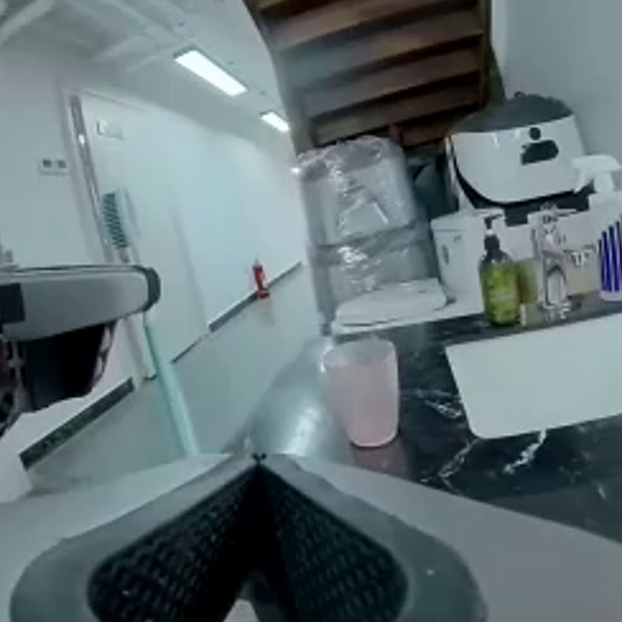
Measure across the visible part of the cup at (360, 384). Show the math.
True span ≈ 11.3 cm
Endpoints: (360, 340), (360, 447)
Span in the image = 447 - 340 = 107 px
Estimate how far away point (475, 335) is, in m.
0.602
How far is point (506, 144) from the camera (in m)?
1.330
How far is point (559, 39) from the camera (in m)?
1.233
